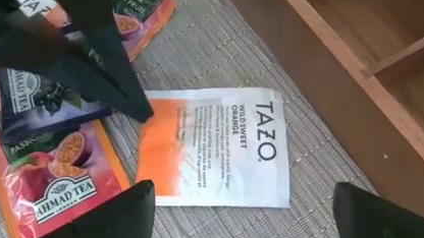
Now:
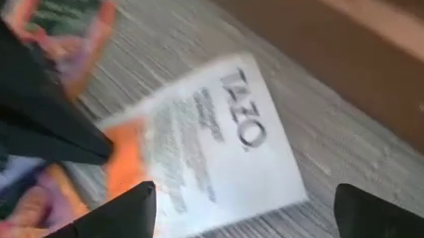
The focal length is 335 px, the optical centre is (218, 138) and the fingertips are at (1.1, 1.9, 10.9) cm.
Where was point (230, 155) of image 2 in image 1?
[248, 160]
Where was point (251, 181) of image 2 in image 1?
[257, 181]
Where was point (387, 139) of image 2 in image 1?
[355, 172]
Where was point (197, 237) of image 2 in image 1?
[205, 206]
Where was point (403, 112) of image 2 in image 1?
[371, 155]
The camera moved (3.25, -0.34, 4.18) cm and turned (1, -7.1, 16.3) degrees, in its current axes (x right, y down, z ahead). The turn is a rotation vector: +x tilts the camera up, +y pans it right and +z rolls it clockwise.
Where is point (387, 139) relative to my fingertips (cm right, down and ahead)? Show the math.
Match in image 1: (355, 172)
Lens distortion: small
Corrected for the turn = (355, 172) rotated by (-1, 7.1, -16.3) degrees = (411, 132)
Disparity in x = 411 - 387 = 24 px
Pixels from centre = 411 - 218 = 193 px
Depth = (focal length · move right - pixels from centre · move ahead) / disparity = (335 · 3.25 - 193 · 4.18) / 24 = (1088.75 - 806.74) / 24 = 282.01 / 24 = 11.8 cm
Right of the camera = (x - centre x) · depth / focal length = (387 - 218) · 11.8 / 335 = 6.0 cm
Down from the camera = (y - centre y) · depth / focal length = (139 - 138) · 11.8 / 335 = 0.0 cm
From the fingertips = (right, down, depth) - fingertips = (6.0, 0.0, 11.8) - (1.1, 1.9, 10.9) = (4.9, -1.9, 0.9) cm
Between the fingers? maybe
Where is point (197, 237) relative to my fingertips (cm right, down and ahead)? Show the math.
Match in image 1: (205, 206)
Lens distortion: small
Corrected for the turn = (205, 206) rotated by (-1, 7.1, -16.3) degrees = (267, 208)
Disparity in x = 267 - 197 = 70 px
Pixels from centre = 267 - 218 = 49 px
Depth = (focal length · move right - pixels from centre · move ahead) / disparity = (335 · 3.25 - 49 · 4.18) / 70 = (1088.75 - 204.82) / 70 = 883.93 / 70 = 12.6 cm
Right of the camera = (x - centre x) · depth / focal length = (197 - 218) · 12.6 / 335 = -0.8 cm
Down from the camera = (y - centre y) · depth / focal length = (237 - 138) · 12.6 / 335 = 3.7 cm
From the fingertips = (right, down, depth) - fingertips = (-0.8, 3.7, 12.6) - (1.1, 1.9, 10.9) = (-1.9, 1.8, 1.7) cm
Between the fingers? no
